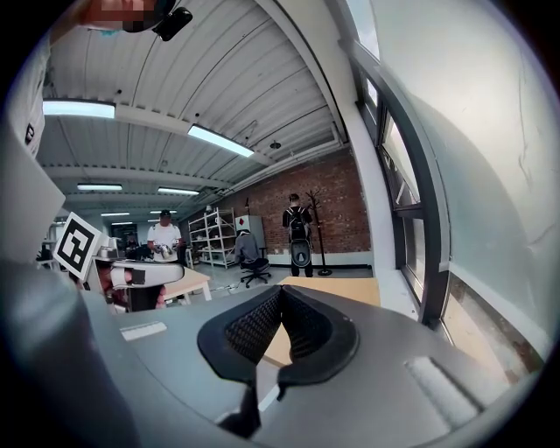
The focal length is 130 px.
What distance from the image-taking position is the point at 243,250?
2.73m

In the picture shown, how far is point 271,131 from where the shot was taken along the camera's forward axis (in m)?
2.28

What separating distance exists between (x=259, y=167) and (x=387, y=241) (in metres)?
3.58

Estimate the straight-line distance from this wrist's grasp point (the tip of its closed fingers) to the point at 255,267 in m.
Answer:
2.67

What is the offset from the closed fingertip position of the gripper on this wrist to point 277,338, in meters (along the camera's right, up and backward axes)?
(-0.005, -0.351, -0.252)

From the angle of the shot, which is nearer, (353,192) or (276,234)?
(353,192)

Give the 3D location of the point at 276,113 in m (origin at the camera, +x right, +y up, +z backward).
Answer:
(-0.087, 1.756, -1.812)

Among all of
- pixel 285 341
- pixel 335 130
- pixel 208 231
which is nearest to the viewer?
pixel 285 341

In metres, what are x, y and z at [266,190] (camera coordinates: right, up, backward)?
(-0.429, 0.854, -3.704)

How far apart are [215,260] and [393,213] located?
546.7 centimetres

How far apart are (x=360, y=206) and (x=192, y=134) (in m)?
3.18

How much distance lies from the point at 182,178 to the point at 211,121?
223.0 centimetres

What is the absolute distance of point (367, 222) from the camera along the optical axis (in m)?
2.38

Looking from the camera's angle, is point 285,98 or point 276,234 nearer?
point 285,98

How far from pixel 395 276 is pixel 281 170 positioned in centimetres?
316.8

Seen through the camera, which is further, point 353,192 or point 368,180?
point 353,192

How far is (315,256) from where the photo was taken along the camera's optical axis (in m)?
3.01

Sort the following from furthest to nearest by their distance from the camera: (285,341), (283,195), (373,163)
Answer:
1. (283,195)
2. (373,163)
3. (285,341)

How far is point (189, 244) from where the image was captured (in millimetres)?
5432

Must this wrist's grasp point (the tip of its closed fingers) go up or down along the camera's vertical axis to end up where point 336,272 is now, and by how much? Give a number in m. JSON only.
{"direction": "down", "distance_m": 1.057}

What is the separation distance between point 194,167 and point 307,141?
2918 mm

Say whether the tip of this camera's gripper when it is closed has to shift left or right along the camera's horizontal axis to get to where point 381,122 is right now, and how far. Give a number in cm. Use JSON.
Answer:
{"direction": "right", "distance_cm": 89.5}

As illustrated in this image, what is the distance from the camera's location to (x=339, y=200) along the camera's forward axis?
266.0cm

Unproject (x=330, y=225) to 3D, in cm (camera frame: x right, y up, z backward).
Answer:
(108.2, -11.9, -279.6)

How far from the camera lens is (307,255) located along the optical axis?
6.935 ft

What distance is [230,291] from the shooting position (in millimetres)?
2311

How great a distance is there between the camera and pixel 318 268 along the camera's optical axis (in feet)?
9.72
